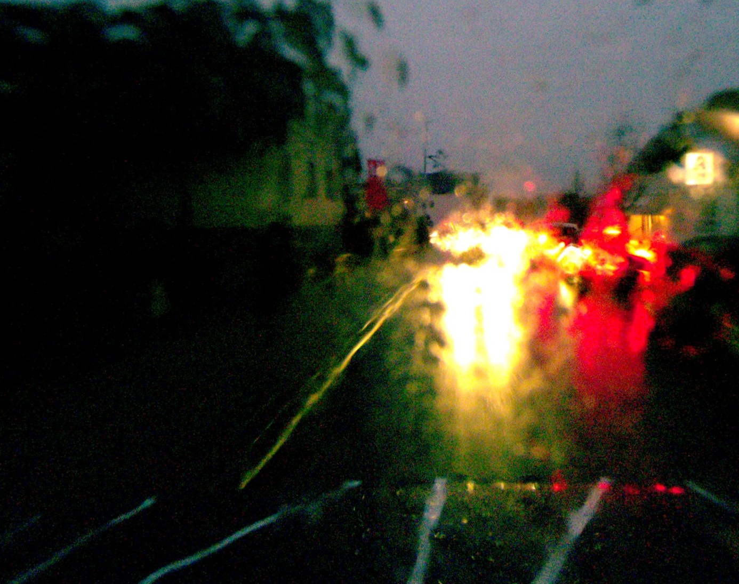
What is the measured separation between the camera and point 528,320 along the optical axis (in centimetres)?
841

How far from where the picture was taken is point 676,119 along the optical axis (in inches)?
1801

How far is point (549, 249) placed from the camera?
738 inches

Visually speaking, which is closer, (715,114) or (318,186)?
(318,186)

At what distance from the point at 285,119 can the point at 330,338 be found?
7.21 meters

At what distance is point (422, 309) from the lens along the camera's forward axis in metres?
10.2

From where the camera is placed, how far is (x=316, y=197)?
54.5 feet

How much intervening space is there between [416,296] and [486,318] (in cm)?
365

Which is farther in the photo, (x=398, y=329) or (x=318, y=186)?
(x=318, y=186)

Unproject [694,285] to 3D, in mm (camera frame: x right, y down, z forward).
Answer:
(4154, -61, 5743)

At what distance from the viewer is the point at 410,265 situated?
20.6m

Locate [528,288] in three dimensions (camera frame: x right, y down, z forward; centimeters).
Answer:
(427, -5, 1270)

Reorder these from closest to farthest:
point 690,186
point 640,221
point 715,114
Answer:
point 690,186 → point 640,221 → point 715,114

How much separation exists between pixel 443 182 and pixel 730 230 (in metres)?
49.7

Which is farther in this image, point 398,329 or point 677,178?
point 677,178

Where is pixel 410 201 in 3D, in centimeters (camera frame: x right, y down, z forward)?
(560, -1247, 6605)

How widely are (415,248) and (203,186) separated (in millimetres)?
16344

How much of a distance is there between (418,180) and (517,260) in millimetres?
46810

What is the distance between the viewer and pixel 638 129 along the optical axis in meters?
19.4

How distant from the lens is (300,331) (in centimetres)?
806

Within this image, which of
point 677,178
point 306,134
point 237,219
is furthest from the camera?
point 677,178

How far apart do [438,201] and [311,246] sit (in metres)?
49.7

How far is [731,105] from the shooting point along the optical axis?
1459 inches
